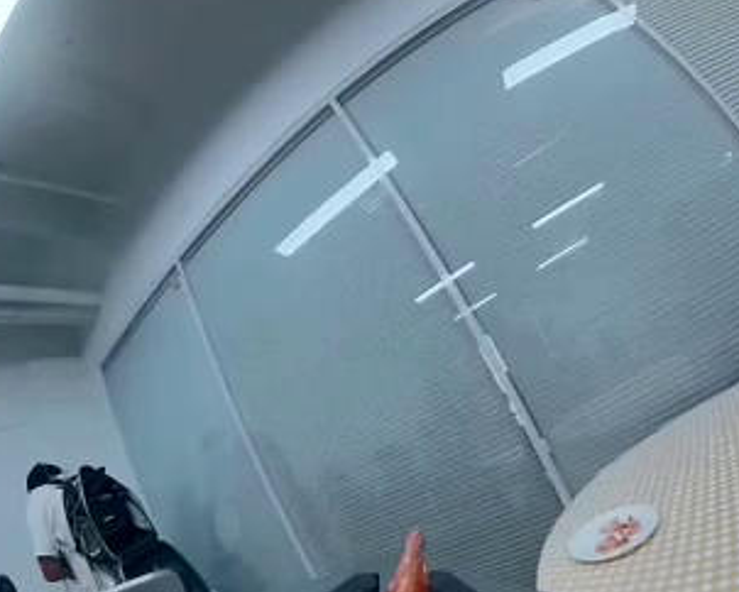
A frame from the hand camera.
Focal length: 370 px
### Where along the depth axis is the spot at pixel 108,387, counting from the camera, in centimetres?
Approx. 214.7 cm.

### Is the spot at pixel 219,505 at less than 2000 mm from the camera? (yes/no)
Yes.

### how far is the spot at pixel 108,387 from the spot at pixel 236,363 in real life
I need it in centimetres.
Approx. 127.8 cm.

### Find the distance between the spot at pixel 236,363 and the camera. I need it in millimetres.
Approx. 1601 mm.

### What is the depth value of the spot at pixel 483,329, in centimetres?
Approx. 113.3 cm.

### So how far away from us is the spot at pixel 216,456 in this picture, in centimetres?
Approx. 159.6 cm.

